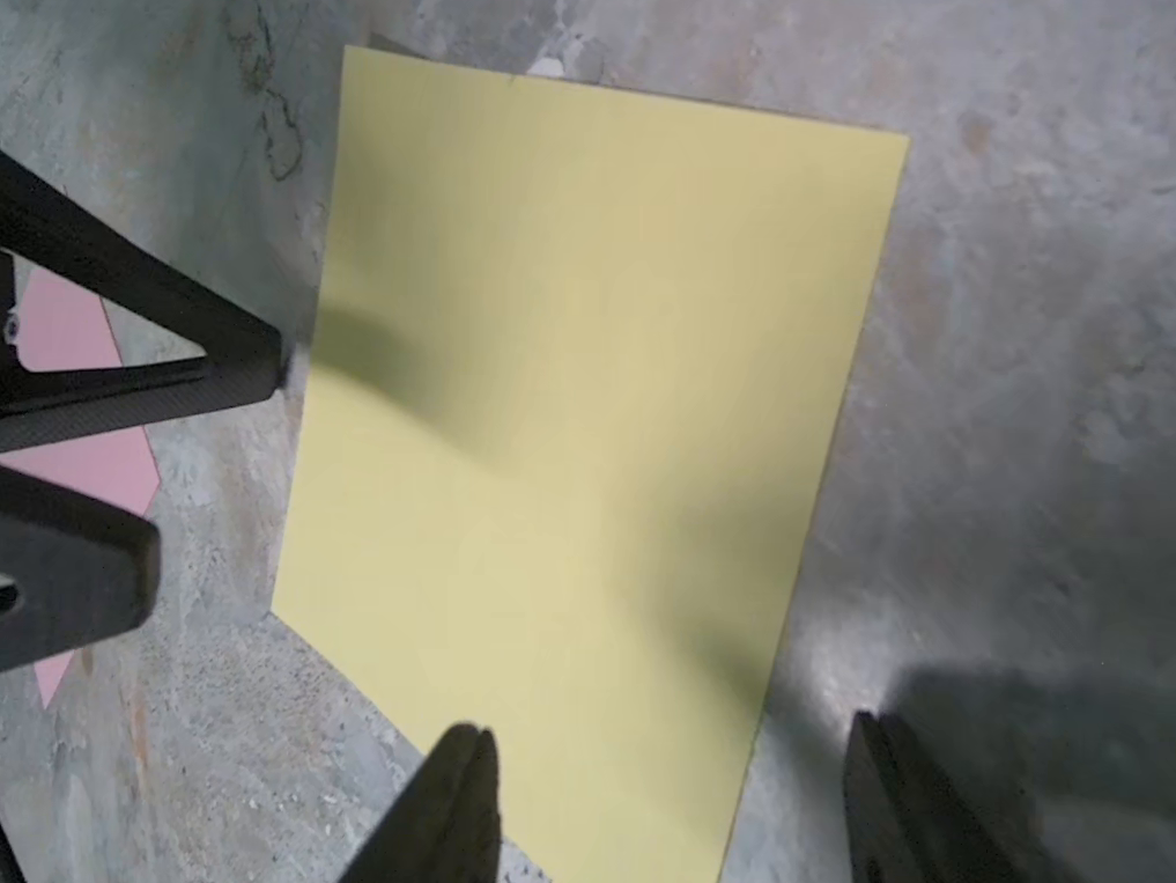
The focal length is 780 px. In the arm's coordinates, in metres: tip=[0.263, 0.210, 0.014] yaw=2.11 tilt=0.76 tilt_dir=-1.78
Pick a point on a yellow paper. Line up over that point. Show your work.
Yellow paper: at (604, 264)
Where the gripper would land: (726, 729)
Gap right in the picture ~ -0.020 m
Gap up in the picture ~ 0.061 m
Picture right, in the arm's axes = (cos(yaw), sin(yaw)) = (cos(2.11), sin(2.11)) = (-0.513, 0.858)
Picture up, in the arm's axes = (-sin(yaw), cos(yaw)) = (-0.858, -0.513)
Move = gap right * picture right + gap up * picture up = -0.020 * (-0.513, 0.858) + 0.061 * (-0.858, -0.513) = (-0.042, -0.048) m
New position = tip + move = (0.263, 0.210) + (-0.042, -0.048) = (0.221, 0.162) m
Length of the move = sqrt((-0.042)**2 + (-0.048)**2) = 0.064 m
Lined up already (within 0.02 m)? 0.064 >= 0.02, so no
